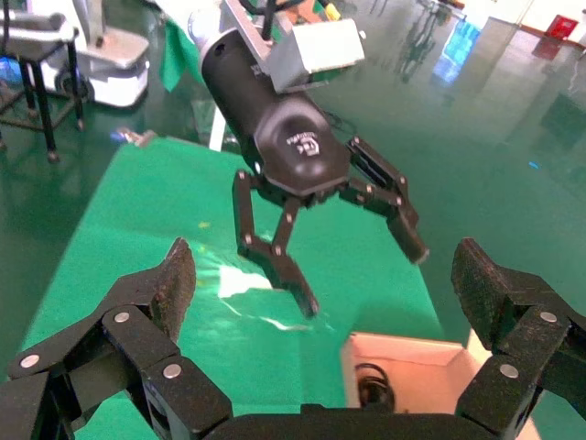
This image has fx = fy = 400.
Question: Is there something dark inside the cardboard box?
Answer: Yes, a dark, coiled object is sitting in the box.

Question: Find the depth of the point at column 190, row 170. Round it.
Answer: ~0.79 m.

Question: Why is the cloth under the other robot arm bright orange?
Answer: It's actually green, not orange.

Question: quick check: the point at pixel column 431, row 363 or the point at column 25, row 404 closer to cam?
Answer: The point at column 25, row 404.

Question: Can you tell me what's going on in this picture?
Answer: A black robotic gripper hangs over a green-covered surface, seen from a camera whose own dark gripper fingers frame the bottom of the view. An open cardboard box sits near the lower right. Behind it all is a shiny dark green floor with some equipment in the background.

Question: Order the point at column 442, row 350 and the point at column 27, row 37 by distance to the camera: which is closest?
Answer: The point at column 442, row 350.

